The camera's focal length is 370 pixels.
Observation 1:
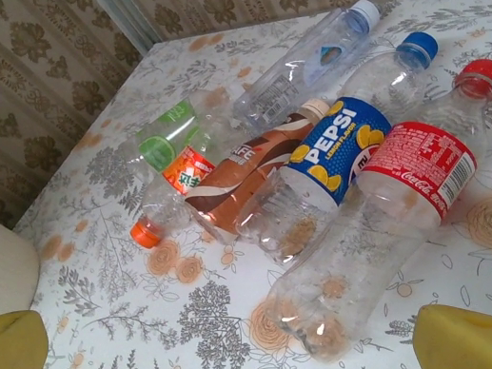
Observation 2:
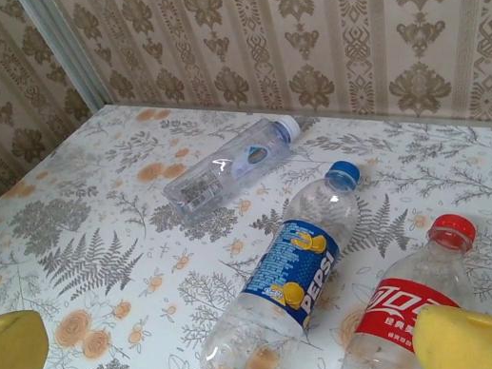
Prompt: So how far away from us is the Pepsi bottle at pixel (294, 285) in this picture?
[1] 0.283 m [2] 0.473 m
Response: [1]

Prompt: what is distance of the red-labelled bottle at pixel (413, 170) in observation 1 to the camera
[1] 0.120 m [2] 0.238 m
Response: [2]

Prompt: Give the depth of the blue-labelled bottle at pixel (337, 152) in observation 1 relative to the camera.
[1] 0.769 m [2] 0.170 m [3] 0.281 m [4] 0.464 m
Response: [3]

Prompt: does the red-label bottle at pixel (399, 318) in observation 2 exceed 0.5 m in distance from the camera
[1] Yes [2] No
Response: [2]

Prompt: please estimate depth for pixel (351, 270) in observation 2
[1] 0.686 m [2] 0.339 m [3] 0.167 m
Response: [2]

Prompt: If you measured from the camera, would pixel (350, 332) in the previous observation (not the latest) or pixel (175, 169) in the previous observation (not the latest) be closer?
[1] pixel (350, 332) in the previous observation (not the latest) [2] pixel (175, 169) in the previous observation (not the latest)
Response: [1]

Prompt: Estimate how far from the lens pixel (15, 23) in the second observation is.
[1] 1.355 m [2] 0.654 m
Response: [2]

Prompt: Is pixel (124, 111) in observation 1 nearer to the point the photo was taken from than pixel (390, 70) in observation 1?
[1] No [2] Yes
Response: [1]

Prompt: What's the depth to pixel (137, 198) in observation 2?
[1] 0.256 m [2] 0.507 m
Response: [2]

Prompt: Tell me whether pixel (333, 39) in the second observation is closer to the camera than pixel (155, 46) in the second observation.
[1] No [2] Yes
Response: [2]

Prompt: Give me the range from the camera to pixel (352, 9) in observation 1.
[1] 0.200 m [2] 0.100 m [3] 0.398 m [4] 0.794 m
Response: [3]

